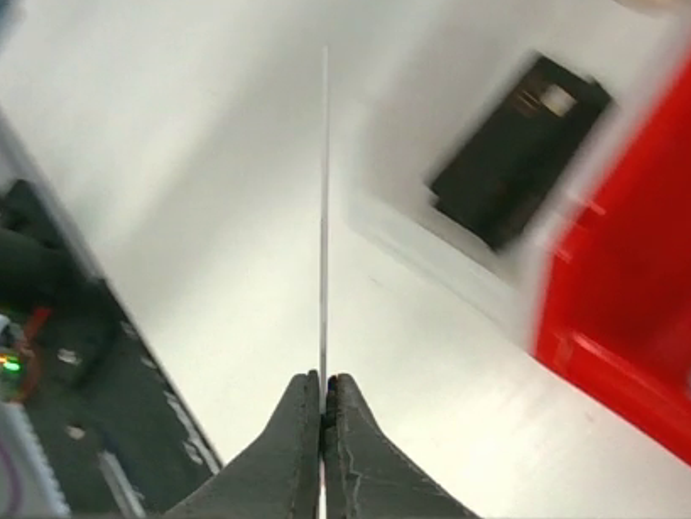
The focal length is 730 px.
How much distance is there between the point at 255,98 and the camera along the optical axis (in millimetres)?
489

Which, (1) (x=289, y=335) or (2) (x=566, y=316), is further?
(1) (x=289, y=335)

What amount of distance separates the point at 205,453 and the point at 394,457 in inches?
14.27

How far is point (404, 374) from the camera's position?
0.381 meters

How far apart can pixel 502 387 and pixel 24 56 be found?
0.533 meters

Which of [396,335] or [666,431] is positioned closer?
[666,431]

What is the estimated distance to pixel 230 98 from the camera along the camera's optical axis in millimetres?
500

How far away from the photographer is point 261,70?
49.3cm

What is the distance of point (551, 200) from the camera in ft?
1.165

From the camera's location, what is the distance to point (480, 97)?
0.399 metres

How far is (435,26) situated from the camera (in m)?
0.427

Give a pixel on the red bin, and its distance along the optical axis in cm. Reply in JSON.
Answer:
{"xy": [649, 403], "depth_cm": 27.6}

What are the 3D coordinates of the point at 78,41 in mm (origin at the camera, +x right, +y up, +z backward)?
(-223, 182, -616)

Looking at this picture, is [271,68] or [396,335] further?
[271,68]

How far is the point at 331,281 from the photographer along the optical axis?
1.375ft

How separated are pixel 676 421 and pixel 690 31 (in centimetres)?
14.3

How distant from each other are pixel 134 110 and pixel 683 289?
40.7cm

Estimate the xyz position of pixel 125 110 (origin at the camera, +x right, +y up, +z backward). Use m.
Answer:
(-0.167, 0.112, -0.559)
